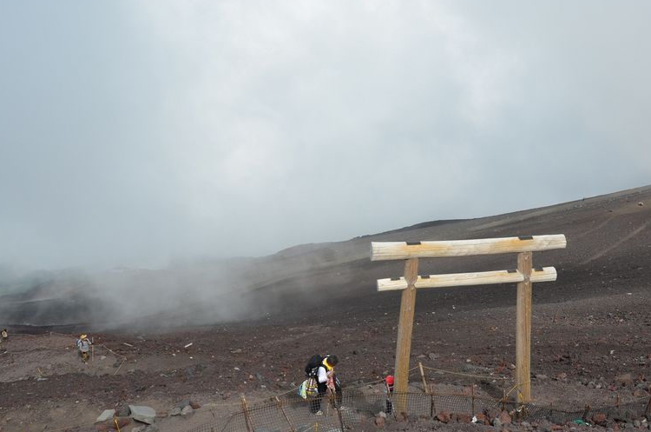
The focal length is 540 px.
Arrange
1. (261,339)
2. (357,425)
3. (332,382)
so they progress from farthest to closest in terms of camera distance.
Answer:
1. (261,339)
2. (332,382)
3. (357,425)

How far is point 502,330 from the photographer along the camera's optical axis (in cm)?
1968

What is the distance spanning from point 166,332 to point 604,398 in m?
27.9

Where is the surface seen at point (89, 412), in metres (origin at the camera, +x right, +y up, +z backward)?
(-6.01, -5.04, -14.01)

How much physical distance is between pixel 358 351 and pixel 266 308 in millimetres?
24774

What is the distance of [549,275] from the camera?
10633 mm

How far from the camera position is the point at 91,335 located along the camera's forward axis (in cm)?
2974

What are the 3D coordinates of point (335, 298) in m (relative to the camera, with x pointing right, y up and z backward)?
(0.78, -6.23, -40.04)

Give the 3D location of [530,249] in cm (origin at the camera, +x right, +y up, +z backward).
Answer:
(402, -67, -1021)

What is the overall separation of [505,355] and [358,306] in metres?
19.1

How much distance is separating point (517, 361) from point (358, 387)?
12.5 feet

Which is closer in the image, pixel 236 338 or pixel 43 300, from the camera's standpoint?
pixel 236 338

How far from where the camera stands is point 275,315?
1509 inches

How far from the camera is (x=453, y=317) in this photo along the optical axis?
23.9m

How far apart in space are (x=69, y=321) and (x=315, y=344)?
126 feet

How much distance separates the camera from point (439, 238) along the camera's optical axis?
64346mm

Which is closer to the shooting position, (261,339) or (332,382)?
(332,382)

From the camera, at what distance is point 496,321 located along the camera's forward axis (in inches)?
847

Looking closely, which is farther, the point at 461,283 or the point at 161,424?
the point at 161,424

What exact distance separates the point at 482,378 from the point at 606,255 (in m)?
25.2

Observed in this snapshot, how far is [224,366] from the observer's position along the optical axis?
17.7m

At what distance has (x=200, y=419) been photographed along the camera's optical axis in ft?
40.0

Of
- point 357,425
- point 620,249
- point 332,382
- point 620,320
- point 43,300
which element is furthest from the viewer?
point 43,300
